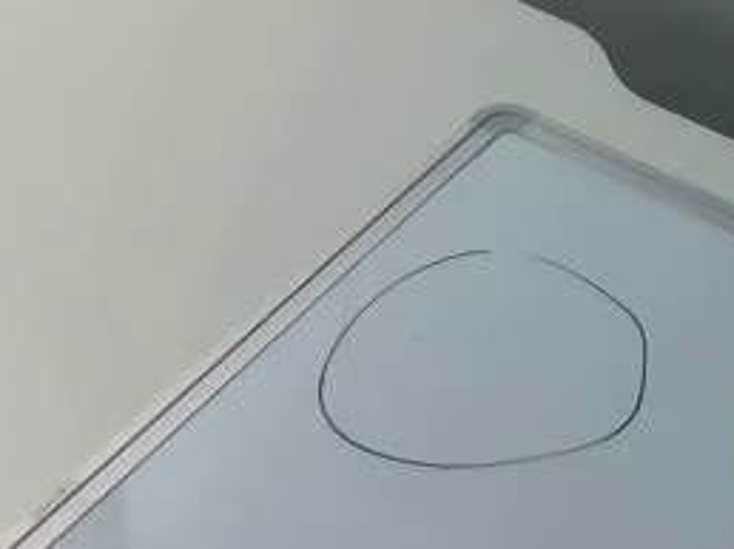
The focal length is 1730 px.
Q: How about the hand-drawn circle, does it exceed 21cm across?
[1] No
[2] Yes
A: 1
